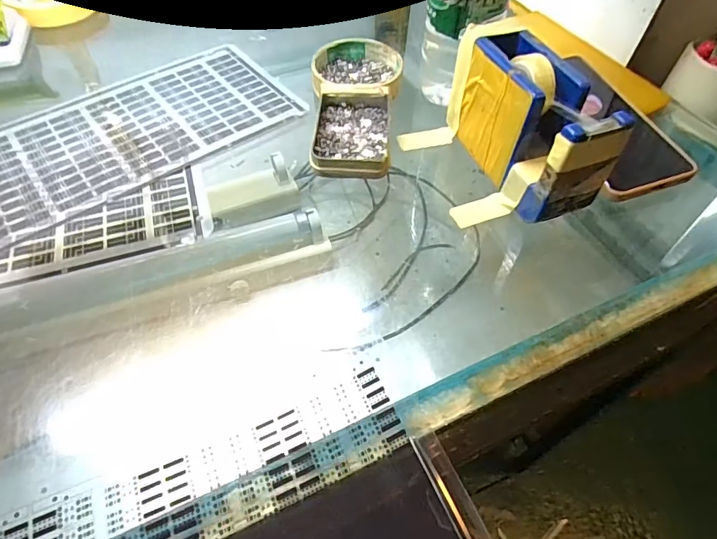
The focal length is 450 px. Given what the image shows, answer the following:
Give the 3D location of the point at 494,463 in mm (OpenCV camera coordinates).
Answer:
(279, 396, 925)

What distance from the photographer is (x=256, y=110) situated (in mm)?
401

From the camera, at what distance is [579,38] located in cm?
47.0

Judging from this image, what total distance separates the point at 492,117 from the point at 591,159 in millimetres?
78

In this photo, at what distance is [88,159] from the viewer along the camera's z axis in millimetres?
357

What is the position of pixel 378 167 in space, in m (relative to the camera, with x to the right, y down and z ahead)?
(0.015, -0.077, 0.342)

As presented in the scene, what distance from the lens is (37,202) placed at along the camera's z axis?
33.0cm

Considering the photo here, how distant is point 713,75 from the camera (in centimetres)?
39.0

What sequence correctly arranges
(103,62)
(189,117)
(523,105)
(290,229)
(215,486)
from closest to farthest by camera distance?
(215,486) < (523,105) < (189,117) < (290,229) < (103,62)

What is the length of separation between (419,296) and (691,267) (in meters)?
0.243

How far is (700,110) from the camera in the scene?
0.409 meters

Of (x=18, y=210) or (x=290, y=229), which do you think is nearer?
(x=18, y=210)

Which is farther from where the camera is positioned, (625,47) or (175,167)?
(625,47)

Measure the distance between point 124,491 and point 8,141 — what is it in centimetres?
31.6

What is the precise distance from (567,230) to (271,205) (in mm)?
356

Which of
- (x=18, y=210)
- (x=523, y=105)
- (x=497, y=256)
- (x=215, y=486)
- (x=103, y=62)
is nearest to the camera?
(x=215, y=486)

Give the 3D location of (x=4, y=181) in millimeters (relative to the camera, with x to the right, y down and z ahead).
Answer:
(-267, -66, 342)

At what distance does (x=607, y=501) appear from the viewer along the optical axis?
94.8 cm

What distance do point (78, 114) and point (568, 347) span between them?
42.9 cm

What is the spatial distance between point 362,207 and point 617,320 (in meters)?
0.343

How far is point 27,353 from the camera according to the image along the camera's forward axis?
1.452 feet

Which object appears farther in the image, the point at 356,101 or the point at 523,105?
the point at 356,101

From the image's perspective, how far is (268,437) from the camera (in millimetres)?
231
